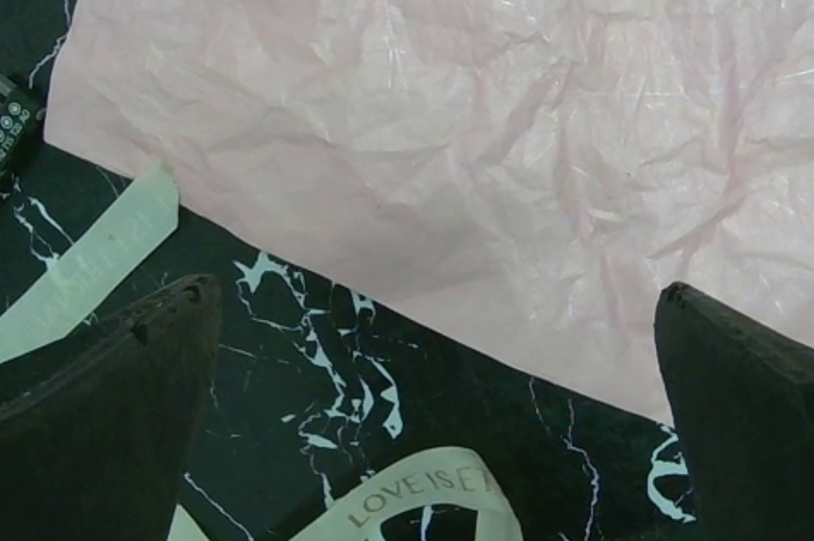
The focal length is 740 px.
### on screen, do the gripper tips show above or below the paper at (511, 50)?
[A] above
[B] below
B

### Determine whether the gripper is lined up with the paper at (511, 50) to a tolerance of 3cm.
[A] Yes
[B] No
B

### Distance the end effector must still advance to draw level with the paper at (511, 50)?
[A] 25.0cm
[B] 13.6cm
B

